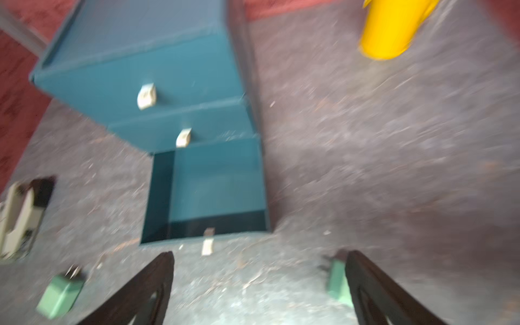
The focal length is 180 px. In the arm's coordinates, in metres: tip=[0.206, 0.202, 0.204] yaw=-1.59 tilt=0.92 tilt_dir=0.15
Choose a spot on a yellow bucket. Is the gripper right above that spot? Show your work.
Yellow bucket: at (396, 18)
Where the gripper would land: (286, 255)
Error right in the picture ≈ 0.213 m
Error up in the picture ≈ 0.341 m
Picture right, in the arm's axes = (cos(yaw), sin(yaw)) = (cos(-1.59), sin(-1.59)) = (-0.019, -1.000)
Picture up, in the arm's axes = (-sin(yaw), cos(yaw)) = (1.000, -0.019)
Move = error right × picture right + error up × picture up = 0.213 × (-0.019, -1.000) + 0.341 × (1.000, -0.019) = (0.337, -0.219) m
Target = tip + move = (0.206, 0.202) + (0.337, -0.219) = (0.543, -0.017) m
Distance to move = √(0.337² + (-0.219)²) = 0.402 m
Lined up (within 0.02 m)? 0.402 ≥ 0.02, so no
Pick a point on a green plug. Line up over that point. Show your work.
Green plug: at (62, 291)
Where the gripper would land: (286, 255)
Error right in the picture ≈ -0.349 m
Error up in the picture ≈ -0.052 m
Picture right, in the arm's axes = (cos(yaw), sin(yaw)) = (cos(-1.59), sin(-1.59)) = (-0.019, -1.000)
Picture up, in the arm's axes = (-sin(yaw), cos(yaw)) = (1.000, -0.019)
Move = error right × picture right + error up × picture up = -0.349 × (-0.019, -1.000) + (-0.052) × (1.000, -0.019) = (-0.045, 0.350) m
Target = tip + move = (0.206, 0.202) + (-0.045, 0.350) = (0.161, 0.552) m
Distance to move = √((-0.045)² + 0.350²) = 0.353 m
Already lined up (within 0.02 m)? 0.353 ≥ 0.02, so no
